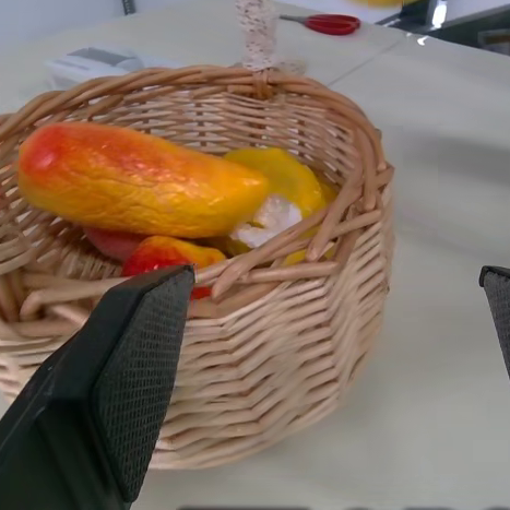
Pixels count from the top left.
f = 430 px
<question>Where in 3D space is the mango, relative to the camera? Use the camera axes x right, y down, z forward and give the answer in millimeters.</question>
<answer>(-88, -33, 195)</answer>
